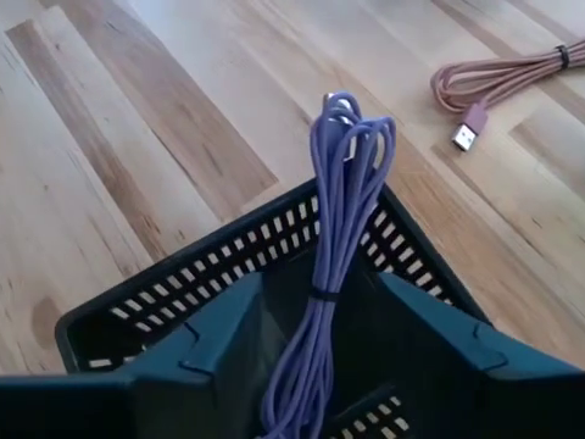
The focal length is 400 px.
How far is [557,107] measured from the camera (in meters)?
0.262

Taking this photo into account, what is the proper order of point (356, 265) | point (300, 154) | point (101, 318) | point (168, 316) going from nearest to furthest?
point (101, 318) < point (168, 316) < point (356, 265) < point (300, 154)

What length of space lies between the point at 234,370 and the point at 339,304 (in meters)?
0.153

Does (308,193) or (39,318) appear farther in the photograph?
(39,318)

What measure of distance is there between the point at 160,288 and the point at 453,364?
0.508 feet

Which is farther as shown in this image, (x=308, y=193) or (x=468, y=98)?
(x=468, y=98)

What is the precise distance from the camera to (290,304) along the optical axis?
21.8cm

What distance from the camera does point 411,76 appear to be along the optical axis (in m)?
0.273

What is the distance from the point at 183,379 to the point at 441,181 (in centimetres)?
22.4

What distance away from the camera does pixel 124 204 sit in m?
0.242

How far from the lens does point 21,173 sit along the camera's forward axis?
25.1 cm

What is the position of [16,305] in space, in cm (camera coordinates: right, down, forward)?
(-15.8, 4.9, 22.1)

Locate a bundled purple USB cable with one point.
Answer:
[339, 183]

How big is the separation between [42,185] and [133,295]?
130 mm

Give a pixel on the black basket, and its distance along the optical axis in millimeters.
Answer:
[194,287], 192 millimeters

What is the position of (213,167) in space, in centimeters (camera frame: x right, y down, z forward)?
(-5.0, -3.3, 25.0)

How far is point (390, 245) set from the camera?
0.198 metres

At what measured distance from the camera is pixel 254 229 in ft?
0.607

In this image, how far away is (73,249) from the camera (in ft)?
0.762
